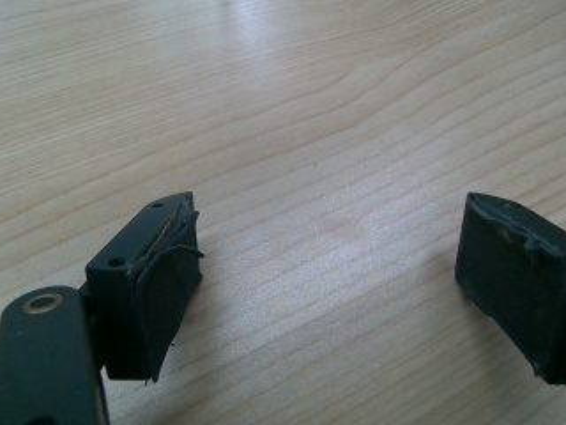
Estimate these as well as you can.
<question>How far back from the lens is the spot at 462,353 in meters?</question>
<answer>0.097 metres</answer>
<question>the depth at the spot at 107,222 in meters?</question>
<answer>0.116 metres</answer>
<question>What's the distance to the spot at 443,172 from the camera position in meters?</question>
<answer>0.122 metres</answer>
<question>Is distance camera to the spot at 494,209 smaller than 0.03 metres? Reply YES or NO.</question>
<answer>NO</answer>
